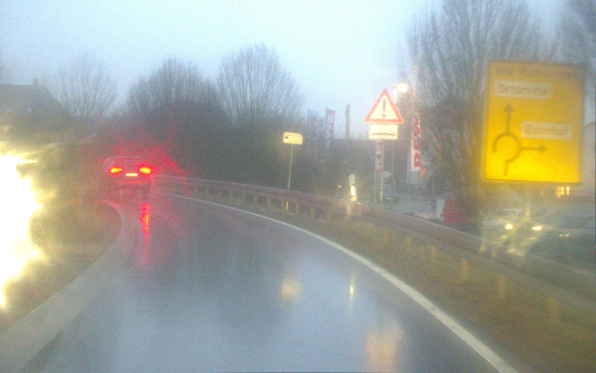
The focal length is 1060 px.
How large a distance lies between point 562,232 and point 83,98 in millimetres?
23509

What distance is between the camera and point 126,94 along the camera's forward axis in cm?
2315

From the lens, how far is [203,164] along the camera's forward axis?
6095 centimetres

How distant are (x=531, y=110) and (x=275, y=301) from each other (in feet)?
62.0

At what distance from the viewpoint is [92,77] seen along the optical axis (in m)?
22.9

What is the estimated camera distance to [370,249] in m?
19.2

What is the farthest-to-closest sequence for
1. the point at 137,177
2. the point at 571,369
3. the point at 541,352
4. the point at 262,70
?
the point at 262,70 → the point at 137,177 → the point at 541,352 → the point at 571,369

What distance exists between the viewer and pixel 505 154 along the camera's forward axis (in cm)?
1504

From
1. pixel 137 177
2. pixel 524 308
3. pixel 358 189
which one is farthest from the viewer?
pixel 137 177

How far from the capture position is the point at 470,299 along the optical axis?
1269 cm

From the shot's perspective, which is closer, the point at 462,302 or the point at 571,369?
the point at 571,369

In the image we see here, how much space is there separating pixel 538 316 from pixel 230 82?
127 ft

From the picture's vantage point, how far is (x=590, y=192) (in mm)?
15120

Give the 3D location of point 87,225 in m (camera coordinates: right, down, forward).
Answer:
(-3.53, 0.72, 17.98)

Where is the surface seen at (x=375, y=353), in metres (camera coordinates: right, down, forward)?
(1.66, 3.55, 22.31)

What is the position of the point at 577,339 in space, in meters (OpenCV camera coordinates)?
(2.49, 1.38, 9.42)

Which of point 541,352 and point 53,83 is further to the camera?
point 53,83

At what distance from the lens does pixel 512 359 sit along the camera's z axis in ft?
28.0

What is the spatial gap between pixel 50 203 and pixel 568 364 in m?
9.11

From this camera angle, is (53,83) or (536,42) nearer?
(53,83)

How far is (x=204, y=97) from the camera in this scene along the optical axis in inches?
2347

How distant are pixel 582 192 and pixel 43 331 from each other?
8.82 metres

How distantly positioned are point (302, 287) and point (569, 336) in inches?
930
